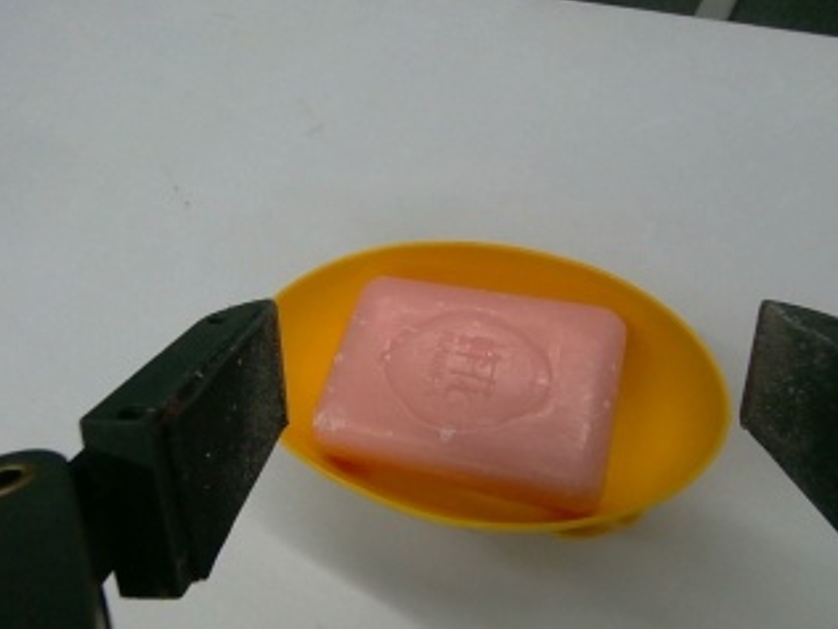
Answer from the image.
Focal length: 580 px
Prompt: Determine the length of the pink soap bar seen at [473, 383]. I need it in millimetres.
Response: 72

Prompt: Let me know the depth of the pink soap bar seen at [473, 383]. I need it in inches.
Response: 5.7

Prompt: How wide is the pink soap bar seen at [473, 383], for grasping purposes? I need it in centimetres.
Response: 5.0

